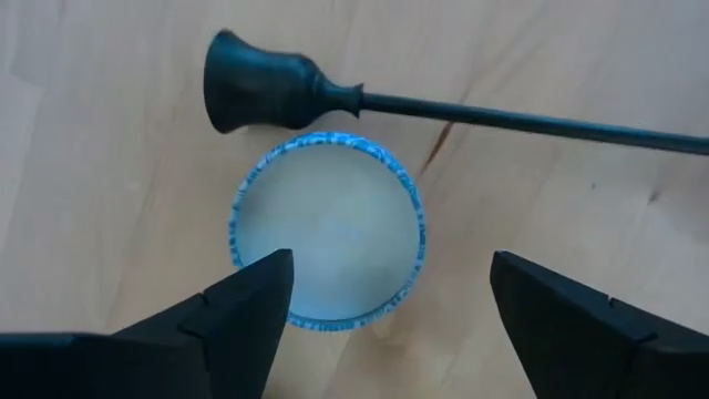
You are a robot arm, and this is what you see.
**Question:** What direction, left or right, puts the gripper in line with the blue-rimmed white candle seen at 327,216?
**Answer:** Left

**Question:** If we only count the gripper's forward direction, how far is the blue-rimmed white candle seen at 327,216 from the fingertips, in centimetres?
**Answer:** 0.6 cm

